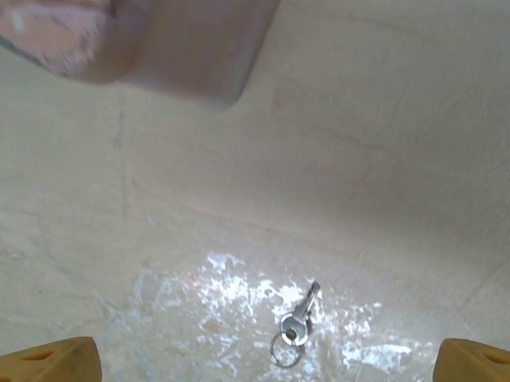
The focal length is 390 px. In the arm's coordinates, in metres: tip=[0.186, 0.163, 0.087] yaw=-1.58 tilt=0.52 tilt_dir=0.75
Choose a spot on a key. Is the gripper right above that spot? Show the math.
Key: at (298, 322)
Where the gripper would land: (334, 280)
Offset right in the image: about -0.016 m
Offset up in the image: about -0.021 m
Image right, in the arm's axes = (cos(yaw), sin(yaw)) = (cos(-1.58), sin(-1.58)) = (-0.009, -1.000)
Image up, in the arm's axes = (-sin(yaw), cos(yaw)) = (1.000, -0.009)
Move = offset right * image right + offset up * image up = -0.016 * (-0.009, -1.000) + (-0.021) * (1.000, -0.009) = (-0.021, 0.016) m
Target = tip + move = (0.186, 0.163) + (-0.021, 0.016) = (0.165, 0.179) m
Length of the move = sqrt((-0.021)^2 + 0.016^2) = 0.026 m
Lined up (within 0.02 m)? 0.026 >= 0.02, so no
